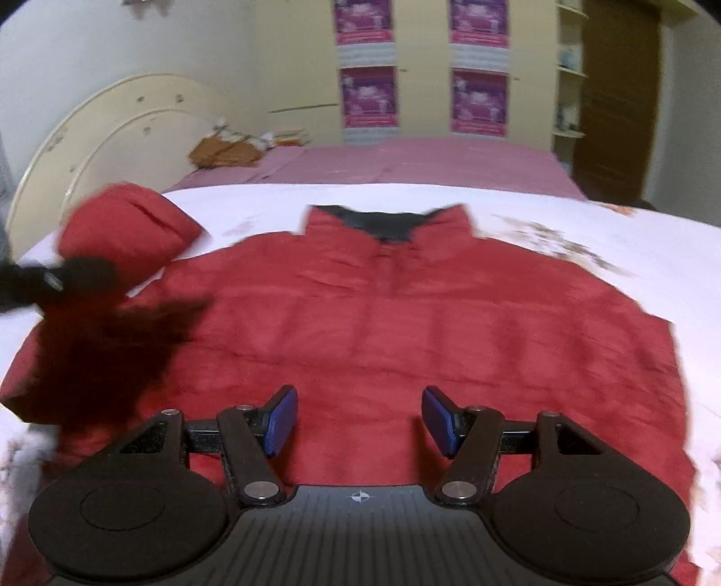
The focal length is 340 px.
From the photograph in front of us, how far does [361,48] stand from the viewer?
1.607m

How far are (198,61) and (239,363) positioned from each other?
183.9cm

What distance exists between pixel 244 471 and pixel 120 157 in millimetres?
1455

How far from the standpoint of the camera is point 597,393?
16.0 centimetres

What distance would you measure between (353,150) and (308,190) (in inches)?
49.57

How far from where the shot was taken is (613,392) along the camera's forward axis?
0.158 m

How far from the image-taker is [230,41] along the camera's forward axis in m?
1.391

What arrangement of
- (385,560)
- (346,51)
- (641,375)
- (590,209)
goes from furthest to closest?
1. (346,51)
2. (590,209)
3. (641,375)
4. (385,560)

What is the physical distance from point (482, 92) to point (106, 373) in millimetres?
2222

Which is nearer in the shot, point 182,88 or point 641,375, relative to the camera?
point 641,375

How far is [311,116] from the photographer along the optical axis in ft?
6.481

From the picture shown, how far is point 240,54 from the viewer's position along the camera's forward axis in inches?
59.77

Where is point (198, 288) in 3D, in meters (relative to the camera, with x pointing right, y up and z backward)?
(-0.145, 0.023, -0.274)

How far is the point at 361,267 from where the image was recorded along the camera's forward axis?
282 mm

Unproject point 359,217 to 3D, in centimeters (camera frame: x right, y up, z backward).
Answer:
(-0.2, 10.3, -34.8)

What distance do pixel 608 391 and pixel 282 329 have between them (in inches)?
8.54

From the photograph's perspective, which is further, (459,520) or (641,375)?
(641,375)

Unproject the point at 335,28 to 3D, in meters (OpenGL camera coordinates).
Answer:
(-0.162, 1.772, -1.529)

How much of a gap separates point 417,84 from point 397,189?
1.782 meters

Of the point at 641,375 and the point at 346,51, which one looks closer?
the point at 641,375

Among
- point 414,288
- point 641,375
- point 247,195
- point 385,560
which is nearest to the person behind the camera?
point 385,560

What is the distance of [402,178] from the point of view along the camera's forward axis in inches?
44.40

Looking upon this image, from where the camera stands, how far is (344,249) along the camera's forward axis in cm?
29.9
